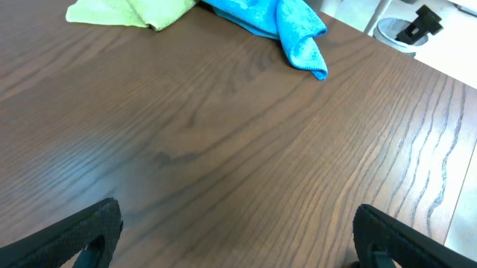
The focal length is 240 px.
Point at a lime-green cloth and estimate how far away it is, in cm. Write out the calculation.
Position in the image: (141, 13)
Endpoints: (66, 15), (181, 15)
Span in the image = 181 - 66 = 115 px
Physical span ≈ 17.4 cm
Distance from the camera = focal length * physical span / span in the image = 240 * 17.4 / 115 = 36.3 cm
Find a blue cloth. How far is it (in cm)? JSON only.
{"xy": [282, 19], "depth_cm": 34.6}
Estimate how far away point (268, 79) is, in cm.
33.3
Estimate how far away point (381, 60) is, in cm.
38.1
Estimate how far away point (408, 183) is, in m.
0.261
